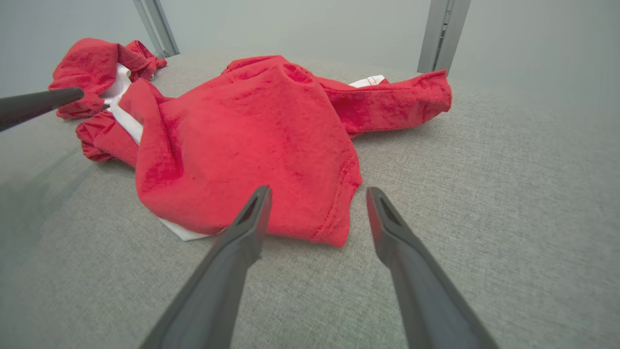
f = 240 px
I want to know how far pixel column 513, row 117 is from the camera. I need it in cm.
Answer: approx. 23cm
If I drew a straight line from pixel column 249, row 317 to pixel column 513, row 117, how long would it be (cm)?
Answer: approx. 28cm
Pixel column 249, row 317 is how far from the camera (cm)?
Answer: approx. 13cm
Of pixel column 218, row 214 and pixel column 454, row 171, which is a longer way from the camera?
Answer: pixel column 454, row 171
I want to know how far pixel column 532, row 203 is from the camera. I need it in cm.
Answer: approx. 15cm
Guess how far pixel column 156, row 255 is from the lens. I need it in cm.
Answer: approx. 16cm
